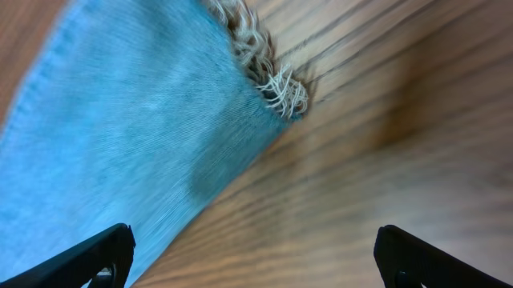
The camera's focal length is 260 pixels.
How far is the denim @ column 141, row 122 from my fingertips in centimeters? Digits only.
=> 11.3
